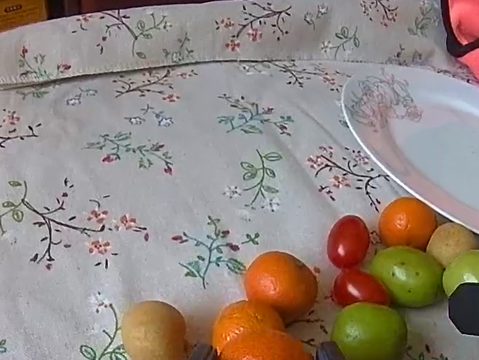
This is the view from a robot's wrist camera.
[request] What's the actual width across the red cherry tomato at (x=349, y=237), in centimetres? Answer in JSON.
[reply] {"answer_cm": 2.1}
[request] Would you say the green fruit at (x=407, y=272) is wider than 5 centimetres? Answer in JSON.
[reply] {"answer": false}
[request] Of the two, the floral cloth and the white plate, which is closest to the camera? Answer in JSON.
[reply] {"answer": "floral cloth"}
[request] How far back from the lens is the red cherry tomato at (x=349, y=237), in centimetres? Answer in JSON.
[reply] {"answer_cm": 25.0}
